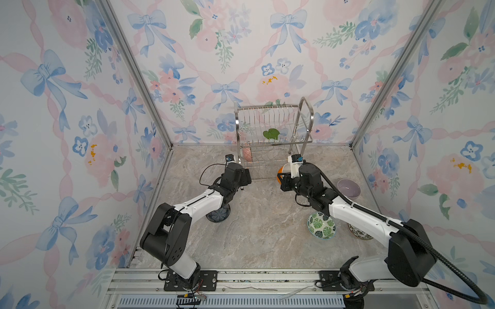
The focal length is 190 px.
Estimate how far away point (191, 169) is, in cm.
111.1
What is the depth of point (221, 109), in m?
1.065
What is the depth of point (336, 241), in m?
0.858
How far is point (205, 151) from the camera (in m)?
1.198
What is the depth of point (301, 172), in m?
0.646
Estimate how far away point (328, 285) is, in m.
0.740
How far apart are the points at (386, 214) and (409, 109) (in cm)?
51.2
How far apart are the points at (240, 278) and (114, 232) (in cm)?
53.3
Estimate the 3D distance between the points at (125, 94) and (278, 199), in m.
0.868
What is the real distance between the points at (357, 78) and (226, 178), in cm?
80.5
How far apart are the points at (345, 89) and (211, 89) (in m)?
0.689
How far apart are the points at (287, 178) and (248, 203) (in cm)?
31.3
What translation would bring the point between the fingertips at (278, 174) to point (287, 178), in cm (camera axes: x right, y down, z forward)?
2.0, 0.8, -10.5
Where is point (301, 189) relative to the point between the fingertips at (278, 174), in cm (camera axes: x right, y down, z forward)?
6.1, 4.6, -14.9
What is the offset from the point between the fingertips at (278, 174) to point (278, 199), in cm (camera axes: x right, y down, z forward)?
2.2, 13.7, 14.1
